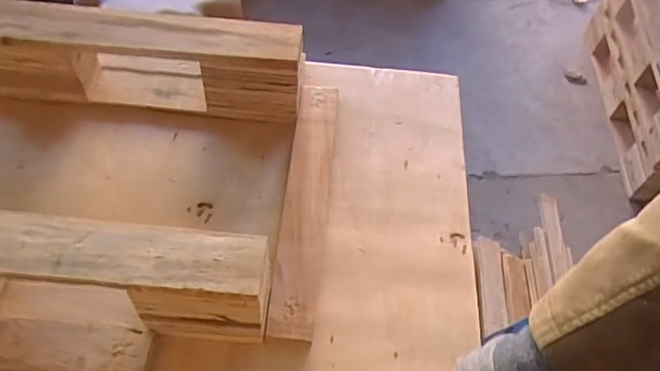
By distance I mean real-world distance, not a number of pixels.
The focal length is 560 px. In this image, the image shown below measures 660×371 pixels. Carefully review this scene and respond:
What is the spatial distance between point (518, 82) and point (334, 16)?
583mm

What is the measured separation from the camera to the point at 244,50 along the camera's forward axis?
64.4cm

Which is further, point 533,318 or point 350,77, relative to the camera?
point 350,77

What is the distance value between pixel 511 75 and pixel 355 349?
1287 mm

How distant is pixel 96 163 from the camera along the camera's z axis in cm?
68.6

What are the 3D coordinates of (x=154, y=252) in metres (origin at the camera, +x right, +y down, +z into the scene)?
(-0.156, 0.060, 0.498)

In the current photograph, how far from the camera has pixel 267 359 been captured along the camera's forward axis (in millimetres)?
576

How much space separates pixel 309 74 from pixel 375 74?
9.5cm

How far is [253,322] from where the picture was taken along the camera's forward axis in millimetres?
531

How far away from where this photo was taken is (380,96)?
784 mm

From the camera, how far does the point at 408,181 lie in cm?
71.6

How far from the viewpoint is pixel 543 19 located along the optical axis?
1.832 metres

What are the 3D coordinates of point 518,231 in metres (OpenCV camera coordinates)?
(0.485, 0.119, 1.439)

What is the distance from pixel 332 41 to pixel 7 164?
1.161m

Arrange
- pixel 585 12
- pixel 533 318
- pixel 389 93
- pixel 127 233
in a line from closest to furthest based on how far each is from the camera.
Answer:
pixel 533 318, pixel 127 233, pixel 389 93, pixel 585 12

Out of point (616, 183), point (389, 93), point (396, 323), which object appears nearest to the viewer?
point (396, 323)

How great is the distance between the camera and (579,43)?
5.839 ft

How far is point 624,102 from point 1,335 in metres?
1.565

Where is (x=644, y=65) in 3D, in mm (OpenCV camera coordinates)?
(863, -329, 1531)

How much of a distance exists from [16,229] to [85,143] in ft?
0.731

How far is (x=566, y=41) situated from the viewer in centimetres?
177.9

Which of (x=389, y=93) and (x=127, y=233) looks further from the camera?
(x=389, y=93)
